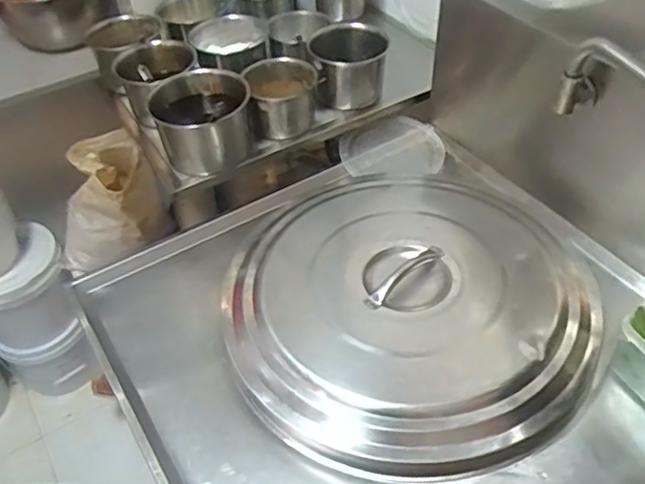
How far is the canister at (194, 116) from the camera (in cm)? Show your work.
Endpoints: (200, 69), (200, 177)
True size ≈ 16.8 cm
Size in pixels = 177 - 69 = 108 px
Focal length ≈ 630 px
Distance from the camera = focal length × true size / size in pixels = 630 × 16.8 / 108 = 98.0 cm
